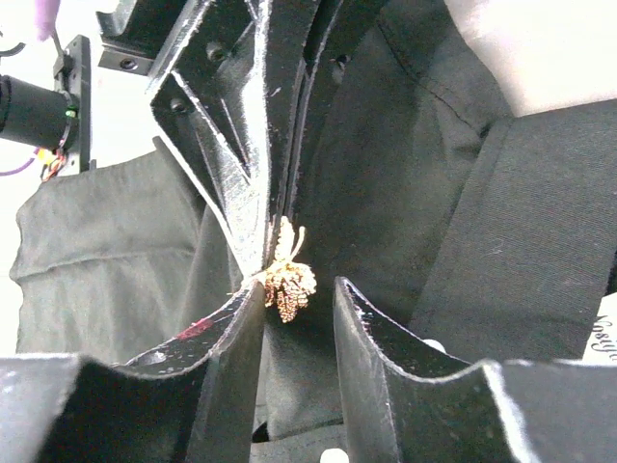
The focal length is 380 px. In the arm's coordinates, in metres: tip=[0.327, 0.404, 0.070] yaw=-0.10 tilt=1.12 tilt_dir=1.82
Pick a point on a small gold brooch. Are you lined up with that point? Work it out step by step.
Small gold brooch: pixel (290, 280)
Where the gripper would land if lowered straight down: (303, 285)
Offset right in the image: about -0.003 m
Offset up in the image: about 0.003 m
Image right, in the arm's axes = (cos(yaw), sin(yaw)) = (cos(-0.10), sin(-0.10)) = (0.995, -0.100)
Image up, in the arm's axes = (-sin(yaw), cos(yaw)) = (0.100, 0.995)
Move = offset right * image right + offset up * image up = -0.003 * (0.995, -0.100) + 0.003 * (0.100, 0.995) = (-0.003, 0.003) m
Target = tip + move = (0.327, 0.404) + (-0.003, 0.003) = (0.324, 0.407) m
Length of the move = sqrt((-0.003)^2 + 0.003^2) = 0.004 m
Lined up (within 0.02 m)? 0.004 < 0.02, so yes
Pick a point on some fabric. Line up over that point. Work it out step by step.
Fabric: pixel (386, 174)
Where the gripper would land if lowered straight down: (303, 285)
Offset right in the image: about 0.022 m
Offset up in the image: about 0.051 m
Image right, in the arm's axes = (cos(yaw), sin(yaw)) = (cos(-0.10), sin(-0.10)) = (0.995, -0.100)
Image up, in the arm's axes = (-sin(yaw), cos(yaw)) = (0.100, 0.995)
Move = offset right * image right + offset up * image up = 0.022 * (0.995, -0.100) + 0.051 * (0.100, 0.995) = (0.027, 0.049) m
Target = tip + move = (0.327, 0.404) + (0.027, 0.049) = (0.354, 0.453) m
Length of the move = sqrt(0.027^2 + 0.049^2) = 0.056 m
Lined up to begin with (within 0.02 m)? 0.056 >= 0.02, so no
